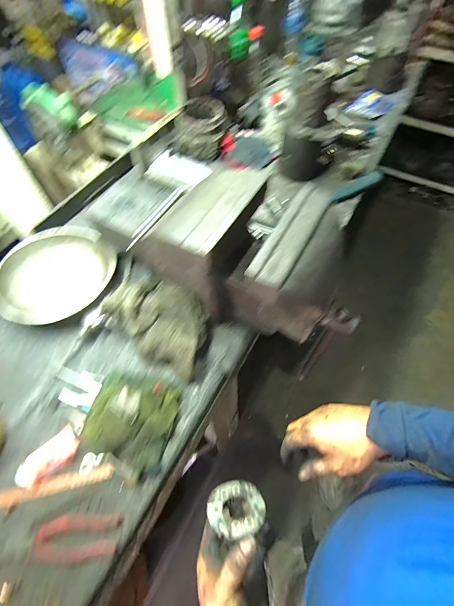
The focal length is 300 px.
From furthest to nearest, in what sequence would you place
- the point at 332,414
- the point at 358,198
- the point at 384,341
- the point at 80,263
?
1. the point at 384,341
2. the point at 358,198
3. the point at 80,263
4. the point at 332,414

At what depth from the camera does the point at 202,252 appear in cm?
41.0

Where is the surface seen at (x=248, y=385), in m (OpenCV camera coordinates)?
(0.100, 0.384, 1.385)

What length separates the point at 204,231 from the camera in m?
0.43

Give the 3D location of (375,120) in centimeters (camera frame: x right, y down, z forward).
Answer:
(49.4, -60.5, 98.7)

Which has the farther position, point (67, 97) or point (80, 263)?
point (67, 97)

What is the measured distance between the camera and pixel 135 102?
1417mm

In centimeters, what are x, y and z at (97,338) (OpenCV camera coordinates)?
(-27.4, 7.6, 63.0)

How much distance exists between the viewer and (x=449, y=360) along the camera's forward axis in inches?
60.01

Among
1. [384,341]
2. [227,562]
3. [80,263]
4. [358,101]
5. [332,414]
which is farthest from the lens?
[384,341]

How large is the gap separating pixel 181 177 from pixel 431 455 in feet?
2.81

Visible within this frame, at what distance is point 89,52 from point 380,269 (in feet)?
6.06

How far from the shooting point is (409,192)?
1.96m

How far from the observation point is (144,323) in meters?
0.57

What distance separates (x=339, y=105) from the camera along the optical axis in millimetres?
1013

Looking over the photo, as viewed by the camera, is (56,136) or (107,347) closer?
(107,347)

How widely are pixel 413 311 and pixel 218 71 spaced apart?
4.894 ft

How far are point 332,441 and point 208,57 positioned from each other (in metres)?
0.88

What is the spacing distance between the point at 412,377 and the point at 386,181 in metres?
1.25

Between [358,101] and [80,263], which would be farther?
[358,101]

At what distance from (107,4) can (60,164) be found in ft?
2.49

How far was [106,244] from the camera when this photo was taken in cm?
69.8

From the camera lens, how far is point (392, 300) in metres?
1.67
